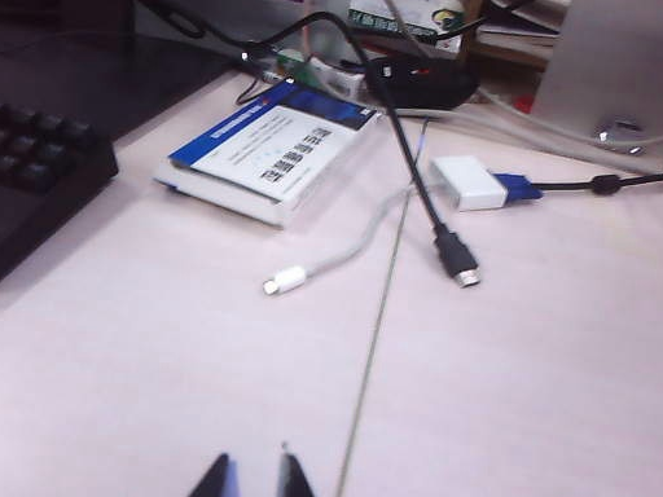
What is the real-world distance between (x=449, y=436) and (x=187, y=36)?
1.650 feet

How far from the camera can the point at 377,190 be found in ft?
1.493

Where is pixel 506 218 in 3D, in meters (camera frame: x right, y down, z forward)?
(0.133, -0.023, 0.451)

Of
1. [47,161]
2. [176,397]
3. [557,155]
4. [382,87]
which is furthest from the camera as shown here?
[557,155]

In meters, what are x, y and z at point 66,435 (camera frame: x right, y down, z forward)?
(-0.114, 0.081, 0.253)

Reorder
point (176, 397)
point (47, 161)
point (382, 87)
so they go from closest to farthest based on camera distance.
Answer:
point (176, 397)
point (47, 161)
point (382, 87)

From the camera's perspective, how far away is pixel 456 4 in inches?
26.32

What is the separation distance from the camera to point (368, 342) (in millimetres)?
324

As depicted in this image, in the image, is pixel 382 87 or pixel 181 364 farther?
pixel 382 87

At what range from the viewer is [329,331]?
1.068ft

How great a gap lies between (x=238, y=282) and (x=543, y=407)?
0.586ft

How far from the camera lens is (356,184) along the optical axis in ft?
1.501

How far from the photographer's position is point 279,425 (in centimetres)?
27.3

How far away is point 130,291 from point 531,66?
0.497 m

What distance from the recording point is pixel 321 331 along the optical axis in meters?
0.325

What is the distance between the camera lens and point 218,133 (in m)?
0.446

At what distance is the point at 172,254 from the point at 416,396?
6.63 inches

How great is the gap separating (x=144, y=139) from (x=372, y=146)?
0.191 m

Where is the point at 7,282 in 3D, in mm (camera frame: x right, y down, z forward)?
(-178, 19, 320)

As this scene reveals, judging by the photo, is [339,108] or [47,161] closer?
[47,161]

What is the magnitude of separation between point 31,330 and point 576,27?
0.506m

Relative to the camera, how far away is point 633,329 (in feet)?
1.204
